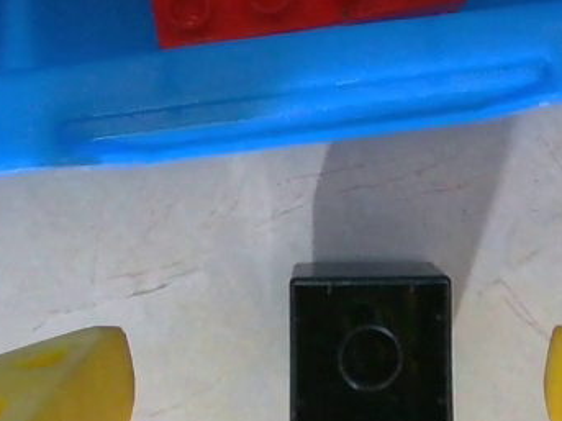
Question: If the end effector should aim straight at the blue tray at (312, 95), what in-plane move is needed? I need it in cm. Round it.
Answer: Left 0 cm / up 3 cm.

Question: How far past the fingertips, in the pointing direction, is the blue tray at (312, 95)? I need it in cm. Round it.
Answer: 2 cm.

